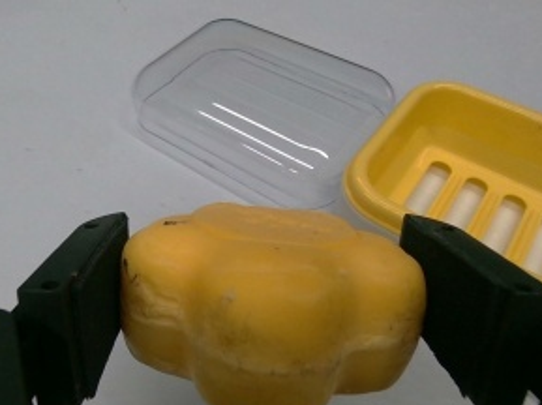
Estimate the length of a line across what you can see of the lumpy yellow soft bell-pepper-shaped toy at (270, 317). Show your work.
Actual size ≈ 5.8 cm
Edges: (123, 305), (418, 330)
Size in the image = sqrt((418 - 123)^2 + (330 - 305)^2) = 296 px
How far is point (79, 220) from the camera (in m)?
0.197
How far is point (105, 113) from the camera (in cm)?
24.3
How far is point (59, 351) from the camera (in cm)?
6.7
